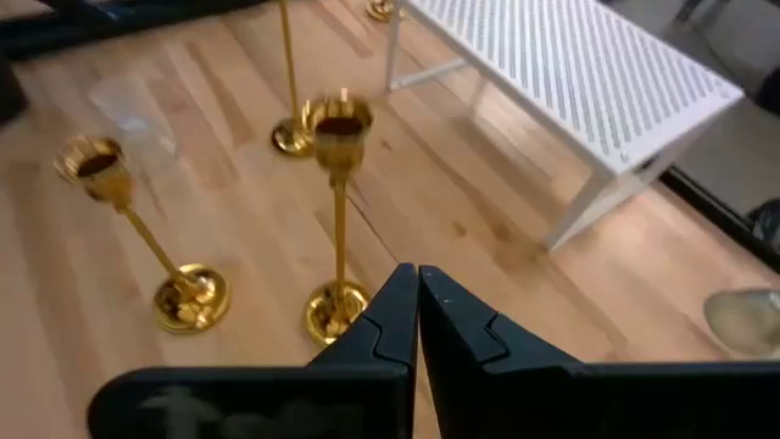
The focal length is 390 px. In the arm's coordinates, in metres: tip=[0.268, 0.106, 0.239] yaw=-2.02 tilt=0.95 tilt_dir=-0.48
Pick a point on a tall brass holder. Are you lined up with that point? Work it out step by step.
Tall brass holder: at (190, 304)
Spot straight below the gripper: (388, 415)
Gap right in the picture ≈ -0.178 m
Gap up in the picture ≈ 0.086 m
Picture right, in the arm's axes = (cos(yaw), sin(yaw)) = (cos(-2.02), sin(-2.02)) = (-0.434, -0.901)
Picture up, in the arm's axes = (-sin(yaw), cos(yaw)) = (0.901, -0.434)
Move = gap right · picture right + gap up · picture up = -0.178 · (-0.434, -0.901) + 0.086 · (0.901, -0.434) = (0.155, 0.123) m
New position = tip + move = (0.268, 0.106) + (0.155, 0.123) = (0.423, 0.229) m
Distance to move = √(0.155² + 0.123²) = 0.198 m
Lined up (within 0.02 m)? 0.198 ≥ 0.02, so no
